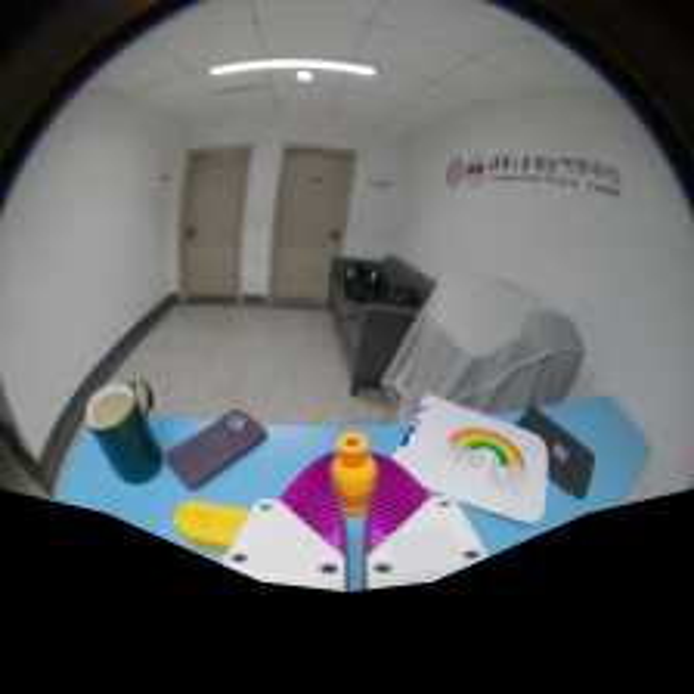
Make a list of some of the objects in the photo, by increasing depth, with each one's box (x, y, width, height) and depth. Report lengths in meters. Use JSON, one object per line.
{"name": "yellow object", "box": [174, 502, 74, 49], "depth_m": 0.224}
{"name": "purple smartphone", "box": [167, 409, 99, 81], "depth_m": 0.326}
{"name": "white rainbow mouse pad", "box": [393, 393, 155, 131], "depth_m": 0.411}
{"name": "gray sofa", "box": [328, 257, 106, 140], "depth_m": 1.717}
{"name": "beige door", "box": [183, 149, 65, 148], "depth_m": 2.684}
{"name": "beige door", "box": [270, 149, 83, 158], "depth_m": 2.980}

